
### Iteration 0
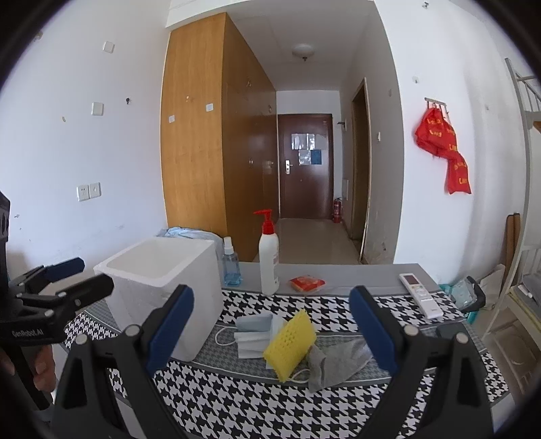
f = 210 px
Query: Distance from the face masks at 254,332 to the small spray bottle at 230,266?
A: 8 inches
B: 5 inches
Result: A
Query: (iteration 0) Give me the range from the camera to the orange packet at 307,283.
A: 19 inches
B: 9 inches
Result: A
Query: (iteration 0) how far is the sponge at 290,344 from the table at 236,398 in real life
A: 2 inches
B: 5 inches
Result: B

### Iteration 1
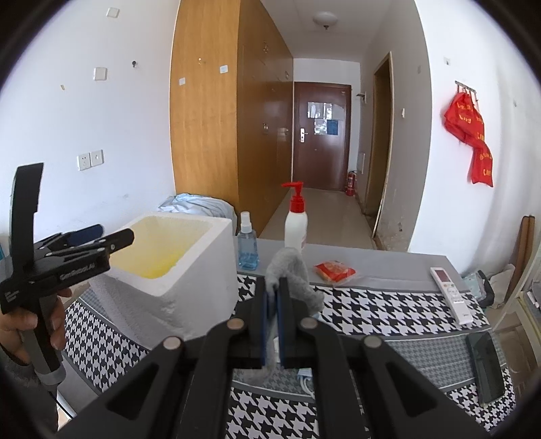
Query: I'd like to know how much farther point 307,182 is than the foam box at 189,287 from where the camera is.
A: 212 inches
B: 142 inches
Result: B
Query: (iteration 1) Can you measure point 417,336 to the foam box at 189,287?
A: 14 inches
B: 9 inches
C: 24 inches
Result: A
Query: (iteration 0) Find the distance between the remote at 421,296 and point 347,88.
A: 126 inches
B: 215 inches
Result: A

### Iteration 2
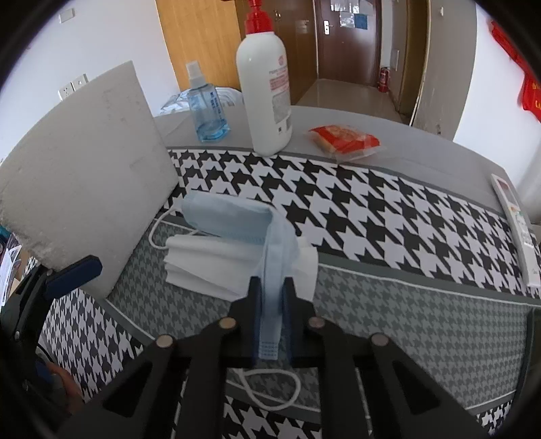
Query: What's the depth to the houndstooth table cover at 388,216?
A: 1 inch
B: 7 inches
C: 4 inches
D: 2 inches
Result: B
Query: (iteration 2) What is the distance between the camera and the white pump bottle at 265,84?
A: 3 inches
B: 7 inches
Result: B
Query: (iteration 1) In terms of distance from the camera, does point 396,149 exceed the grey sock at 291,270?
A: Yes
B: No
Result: A
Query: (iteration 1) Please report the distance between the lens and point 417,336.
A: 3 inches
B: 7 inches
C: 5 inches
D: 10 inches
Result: D
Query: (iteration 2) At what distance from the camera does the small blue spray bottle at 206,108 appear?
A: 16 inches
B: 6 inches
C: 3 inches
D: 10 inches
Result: D
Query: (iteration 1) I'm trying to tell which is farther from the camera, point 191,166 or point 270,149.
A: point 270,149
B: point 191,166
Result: A
